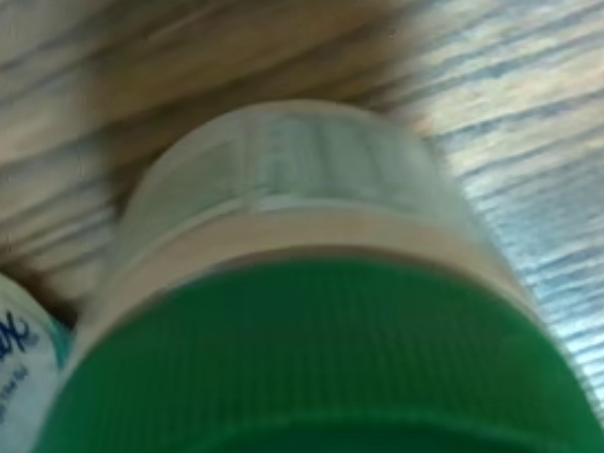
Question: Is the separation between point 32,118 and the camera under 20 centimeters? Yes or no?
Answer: Yes

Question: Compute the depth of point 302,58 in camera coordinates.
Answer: ~12.6 centimeters

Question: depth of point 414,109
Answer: ~13.1 centimeters

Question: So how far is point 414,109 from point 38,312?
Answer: ~8.1 centimeters

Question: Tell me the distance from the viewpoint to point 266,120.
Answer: ~11.9 centimeters

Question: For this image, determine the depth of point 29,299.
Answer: ~13.7 centimeters

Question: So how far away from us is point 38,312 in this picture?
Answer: ~13.7 centimeters

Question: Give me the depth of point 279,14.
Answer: ~12.2 centimeters

